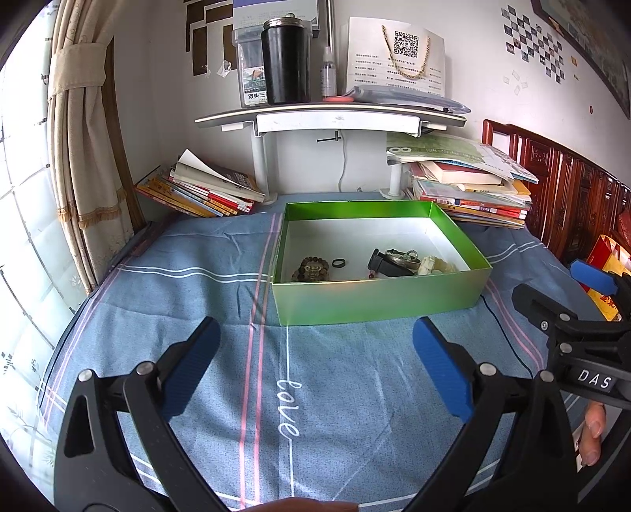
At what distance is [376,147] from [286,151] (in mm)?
242

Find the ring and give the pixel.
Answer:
[339,262]

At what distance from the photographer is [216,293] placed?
0.334 m

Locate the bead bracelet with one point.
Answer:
(312, 270)

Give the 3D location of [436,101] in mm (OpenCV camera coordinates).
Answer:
(208, -256, 322)

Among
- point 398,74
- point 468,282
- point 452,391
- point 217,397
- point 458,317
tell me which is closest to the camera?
point 452,391

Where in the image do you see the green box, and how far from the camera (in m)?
(378,301), 0.265 m

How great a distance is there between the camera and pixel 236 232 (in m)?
0.473

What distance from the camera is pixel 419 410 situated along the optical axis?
0.187m

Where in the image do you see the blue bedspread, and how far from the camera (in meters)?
(196, 283), 0.341 meters

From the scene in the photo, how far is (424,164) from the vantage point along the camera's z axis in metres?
0.448

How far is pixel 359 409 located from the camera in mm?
198

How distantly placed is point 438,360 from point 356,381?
174mm

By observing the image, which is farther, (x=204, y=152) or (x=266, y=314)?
(x=204, y=152)

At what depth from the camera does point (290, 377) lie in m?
0.230

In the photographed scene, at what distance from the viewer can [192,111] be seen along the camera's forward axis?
1.674 feet

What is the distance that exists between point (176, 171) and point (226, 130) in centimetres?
16.6

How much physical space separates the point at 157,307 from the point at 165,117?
0.527 metres

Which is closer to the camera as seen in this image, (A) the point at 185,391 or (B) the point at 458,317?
(A) the point at 185,391

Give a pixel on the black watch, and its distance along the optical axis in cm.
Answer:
[384,262], 33.8 cm

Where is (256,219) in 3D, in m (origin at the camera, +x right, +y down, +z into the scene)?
(-0.122, -0.064, 0.493)

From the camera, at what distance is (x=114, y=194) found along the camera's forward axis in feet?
1.151
